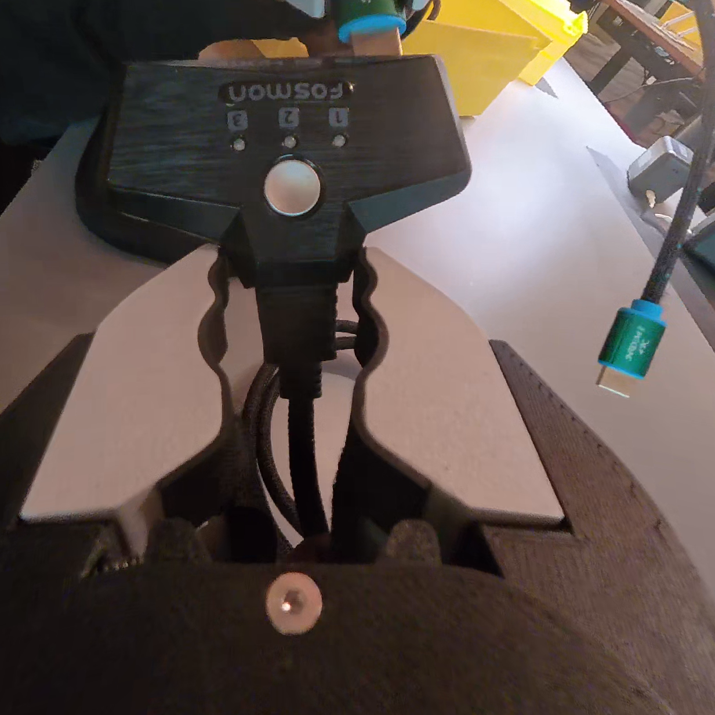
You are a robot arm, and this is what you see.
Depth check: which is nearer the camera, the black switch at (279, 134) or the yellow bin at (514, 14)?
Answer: The black switch
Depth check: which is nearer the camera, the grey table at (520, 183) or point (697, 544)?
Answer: Point (697, 544)
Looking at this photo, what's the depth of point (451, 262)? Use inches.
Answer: 14.4in
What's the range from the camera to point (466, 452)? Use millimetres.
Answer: 77mm
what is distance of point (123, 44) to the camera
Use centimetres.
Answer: 24.4cm
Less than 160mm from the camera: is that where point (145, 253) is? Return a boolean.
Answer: False
